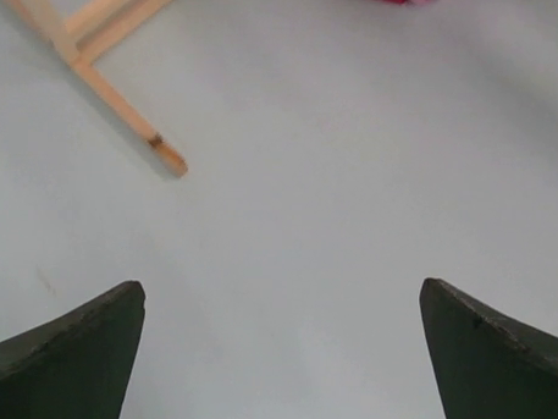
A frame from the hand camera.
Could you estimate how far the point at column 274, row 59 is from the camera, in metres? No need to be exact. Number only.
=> 0.43
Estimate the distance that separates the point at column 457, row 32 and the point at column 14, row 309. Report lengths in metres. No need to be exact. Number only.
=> 0.45
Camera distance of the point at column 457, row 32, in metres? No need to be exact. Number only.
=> 0.46
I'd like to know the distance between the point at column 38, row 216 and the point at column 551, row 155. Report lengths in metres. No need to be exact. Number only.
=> 0.44
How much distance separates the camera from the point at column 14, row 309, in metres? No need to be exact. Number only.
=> 0.36
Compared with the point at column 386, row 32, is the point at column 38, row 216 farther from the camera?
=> no
